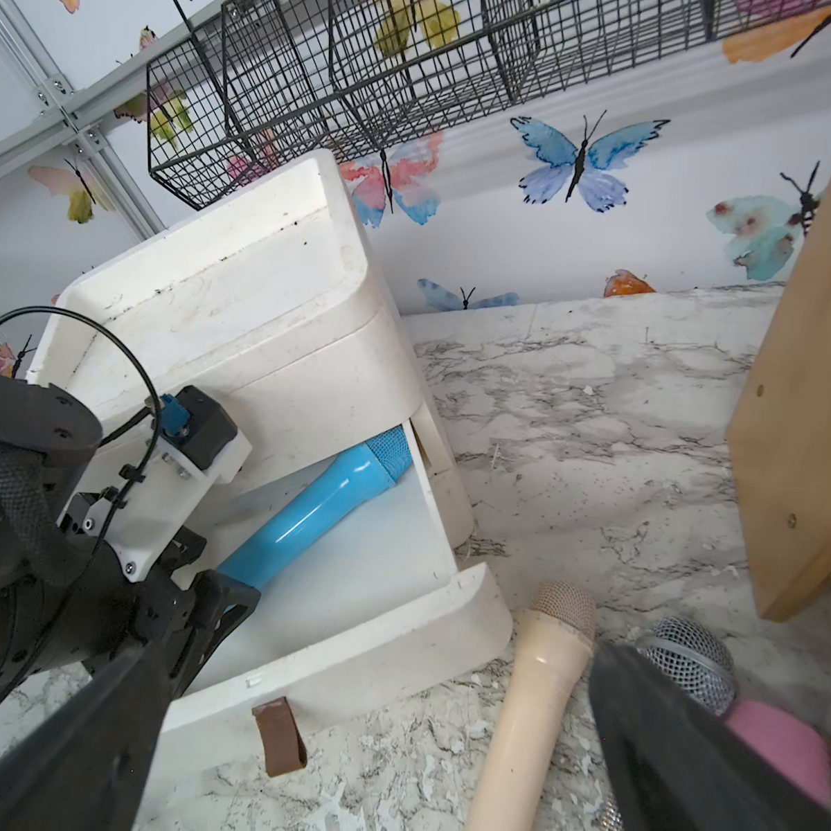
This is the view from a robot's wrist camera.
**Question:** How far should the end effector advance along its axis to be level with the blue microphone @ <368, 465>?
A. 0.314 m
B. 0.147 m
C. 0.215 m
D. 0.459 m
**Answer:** C. 0.215 m

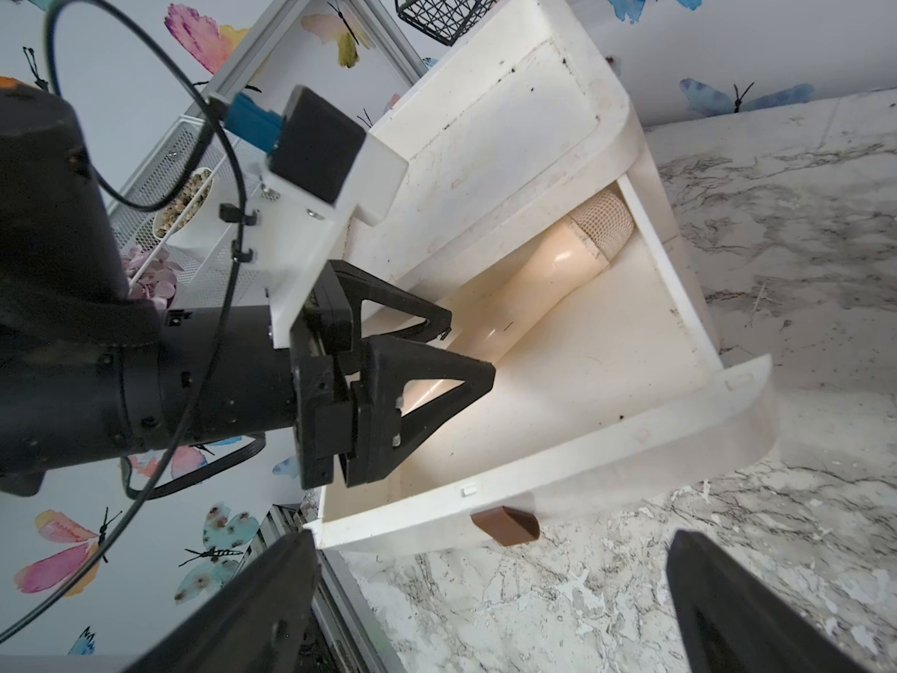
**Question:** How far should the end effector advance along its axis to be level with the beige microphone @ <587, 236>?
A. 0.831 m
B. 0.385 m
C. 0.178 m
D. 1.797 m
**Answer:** C. 0.178 m

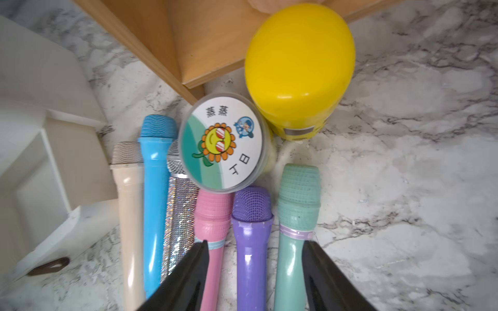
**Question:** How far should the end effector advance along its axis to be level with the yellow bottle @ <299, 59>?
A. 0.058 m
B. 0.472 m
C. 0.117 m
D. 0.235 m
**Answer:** A. 0.058 m

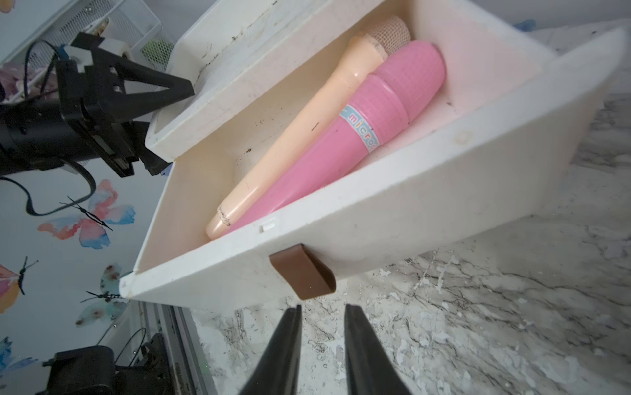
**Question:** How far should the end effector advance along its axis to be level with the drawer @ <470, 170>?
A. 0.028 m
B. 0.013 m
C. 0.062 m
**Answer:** B. 0.013 m

